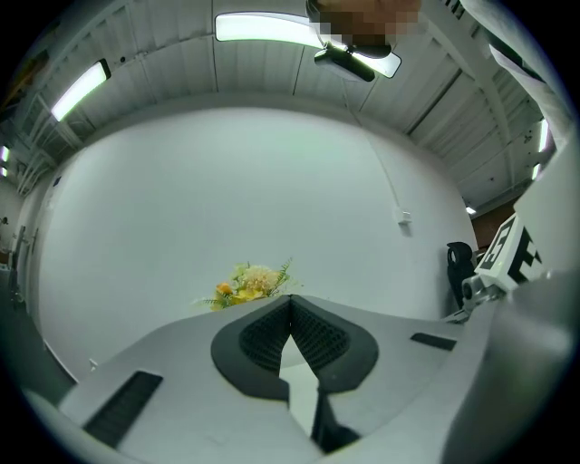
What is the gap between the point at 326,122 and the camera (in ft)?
2.737

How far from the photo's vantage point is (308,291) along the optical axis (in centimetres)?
46.2

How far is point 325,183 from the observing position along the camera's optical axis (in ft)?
2.065

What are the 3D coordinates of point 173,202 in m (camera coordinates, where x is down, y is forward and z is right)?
(-0.121, 0.480, -0.500)

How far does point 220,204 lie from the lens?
511mm

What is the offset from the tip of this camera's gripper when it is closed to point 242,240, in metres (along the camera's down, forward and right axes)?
(-0.016, 0.372, -0.179)

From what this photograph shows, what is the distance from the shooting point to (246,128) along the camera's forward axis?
68.0 cm

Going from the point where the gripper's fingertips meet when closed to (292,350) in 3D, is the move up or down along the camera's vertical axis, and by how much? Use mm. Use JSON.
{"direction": "down", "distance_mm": 363}

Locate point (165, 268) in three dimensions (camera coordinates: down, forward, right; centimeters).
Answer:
(14.5, 40.1, -46.8)

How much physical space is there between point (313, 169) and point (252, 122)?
0.510m

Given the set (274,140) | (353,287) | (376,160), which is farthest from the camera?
(376,160)

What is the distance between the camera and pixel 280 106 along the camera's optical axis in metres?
0.823

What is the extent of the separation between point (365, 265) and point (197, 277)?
0.663 m

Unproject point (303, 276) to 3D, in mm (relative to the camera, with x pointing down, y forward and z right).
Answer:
(168, 477, 49)

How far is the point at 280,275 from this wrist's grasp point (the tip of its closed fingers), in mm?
168

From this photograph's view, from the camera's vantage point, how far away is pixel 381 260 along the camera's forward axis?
1.814 feet

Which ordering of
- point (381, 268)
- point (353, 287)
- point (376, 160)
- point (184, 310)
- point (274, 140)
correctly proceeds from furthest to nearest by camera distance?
point (376, 160) > point (274, 140) > point (381, 268) > point (353, 287) > point (184, 310)

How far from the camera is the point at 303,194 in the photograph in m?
0.587

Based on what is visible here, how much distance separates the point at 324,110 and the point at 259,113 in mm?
570

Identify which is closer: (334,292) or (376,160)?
(334,292)

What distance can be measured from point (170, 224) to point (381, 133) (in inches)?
66.86

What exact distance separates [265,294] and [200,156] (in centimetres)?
72.4

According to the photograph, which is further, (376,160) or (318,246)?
(376,160)

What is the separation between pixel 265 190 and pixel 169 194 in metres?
0.440

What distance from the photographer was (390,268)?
21.57 inches

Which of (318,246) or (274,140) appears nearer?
(318,246)

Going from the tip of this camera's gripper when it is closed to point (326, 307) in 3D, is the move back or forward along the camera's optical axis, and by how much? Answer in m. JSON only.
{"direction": "back", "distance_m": 0.026}
